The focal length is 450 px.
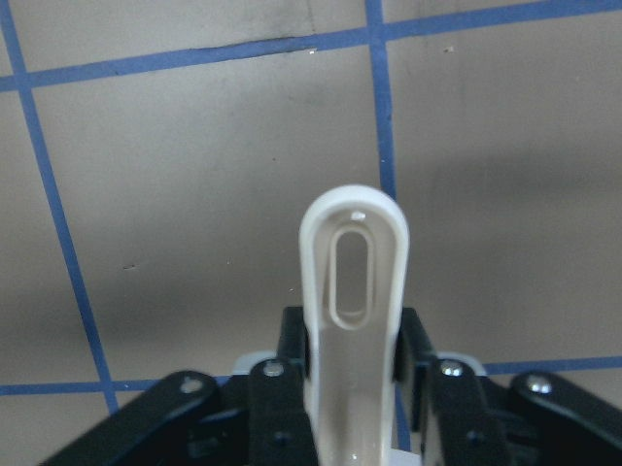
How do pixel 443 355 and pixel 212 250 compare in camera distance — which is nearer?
pixel 443 355

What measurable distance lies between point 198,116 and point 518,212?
21.9 centimetres

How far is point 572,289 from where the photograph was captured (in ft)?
0.989

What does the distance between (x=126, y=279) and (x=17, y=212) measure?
9.2cm

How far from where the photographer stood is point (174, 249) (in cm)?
32.3

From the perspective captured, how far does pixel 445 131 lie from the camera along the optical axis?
0.284 metres

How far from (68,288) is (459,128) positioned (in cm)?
30.3

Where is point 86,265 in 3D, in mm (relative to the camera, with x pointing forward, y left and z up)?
(333, 169, -25)

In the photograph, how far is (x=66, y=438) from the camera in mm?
375

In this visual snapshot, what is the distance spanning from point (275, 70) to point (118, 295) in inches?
7.91

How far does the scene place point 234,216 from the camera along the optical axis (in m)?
0.312

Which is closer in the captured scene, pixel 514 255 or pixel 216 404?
pixel 216 404

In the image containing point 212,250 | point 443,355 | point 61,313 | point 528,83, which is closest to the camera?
point 443,355

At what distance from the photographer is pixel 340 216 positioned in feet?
0.435

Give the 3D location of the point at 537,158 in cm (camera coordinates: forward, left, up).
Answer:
(28.3, -14.0, 4.6)

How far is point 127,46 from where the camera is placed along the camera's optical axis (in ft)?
0.955

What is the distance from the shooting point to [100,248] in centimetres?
32.8

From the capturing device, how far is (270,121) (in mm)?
294

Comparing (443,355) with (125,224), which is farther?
(125,224)

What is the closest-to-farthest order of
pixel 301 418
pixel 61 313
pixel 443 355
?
pixel 301 418 < pixel 443 355 < pixel 61 313

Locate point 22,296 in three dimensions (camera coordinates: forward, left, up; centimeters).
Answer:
(34.5, 22.6, -5.0)

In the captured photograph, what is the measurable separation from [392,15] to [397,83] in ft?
0.131

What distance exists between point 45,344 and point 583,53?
0.430 meters
